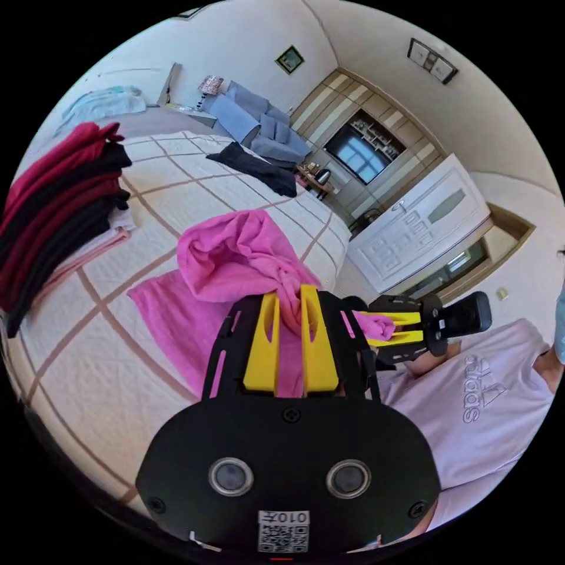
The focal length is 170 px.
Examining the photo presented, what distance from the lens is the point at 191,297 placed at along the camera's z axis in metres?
0.200

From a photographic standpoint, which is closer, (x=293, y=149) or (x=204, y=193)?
(x=204, y=193)

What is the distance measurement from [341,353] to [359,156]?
4.004 meters

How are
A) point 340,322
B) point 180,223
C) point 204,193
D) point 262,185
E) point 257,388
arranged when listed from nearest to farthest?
point 257,388 < point 340,322 < point 180,223 < point 204,193 < point 262,185

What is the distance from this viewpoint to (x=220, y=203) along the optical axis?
37.0cm

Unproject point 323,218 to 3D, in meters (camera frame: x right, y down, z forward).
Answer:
(0.180, -0.318, 0.697)

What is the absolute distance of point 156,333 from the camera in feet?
0.504

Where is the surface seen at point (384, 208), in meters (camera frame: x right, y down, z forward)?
(2.050, -1.635, 2.770)

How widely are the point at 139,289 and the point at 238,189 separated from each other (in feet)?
1.425

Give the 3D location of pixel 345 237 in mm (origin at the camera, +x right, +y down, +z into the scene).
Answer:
(293, -241, 733)

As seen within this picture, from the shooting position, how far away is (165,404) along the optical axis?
133mm

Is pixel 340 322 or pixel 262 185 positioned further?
pixel 262 185

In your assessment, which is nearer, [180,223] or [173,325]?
[173,325]

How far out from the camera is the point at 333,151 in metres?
2.646

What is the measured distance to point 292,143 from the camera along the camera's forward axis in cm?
242.9

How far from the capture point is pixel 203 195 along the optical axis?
13.87 inches

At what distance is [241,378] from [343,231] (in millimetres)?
826

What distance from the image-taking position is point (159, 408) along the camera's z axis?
4.94 inches

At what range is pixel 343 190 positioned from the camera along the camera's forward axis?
3010 millimetres

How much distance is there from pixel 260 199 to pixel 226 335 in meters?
0.515

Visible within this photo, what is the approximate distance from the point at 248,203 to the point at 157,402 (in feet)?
1.616

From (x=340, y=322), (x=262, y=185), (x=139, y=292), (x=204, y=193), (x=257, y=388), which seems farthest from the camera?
(x=262, y=185)

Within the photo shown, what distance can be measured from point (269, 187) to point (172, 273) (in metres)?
0.548
